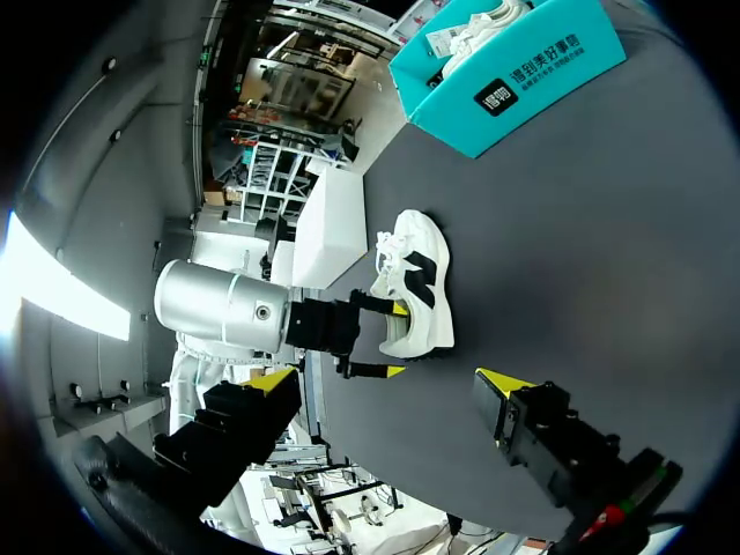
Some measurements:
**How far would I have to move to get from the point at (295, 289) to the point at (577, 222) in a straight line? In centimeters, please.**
161.9 centimeters.

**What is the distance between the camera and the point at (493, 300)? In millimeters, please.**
346 millimeters.

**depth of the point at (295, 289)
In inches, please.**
62.6 inches.

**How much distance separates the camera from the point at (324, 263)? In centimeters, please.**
73.8 centimeters.

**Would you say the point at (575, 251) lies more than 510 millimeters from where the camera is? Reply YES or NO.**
NO.

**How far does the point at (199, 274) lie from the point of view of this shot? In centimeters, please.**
23.9 centimeters.

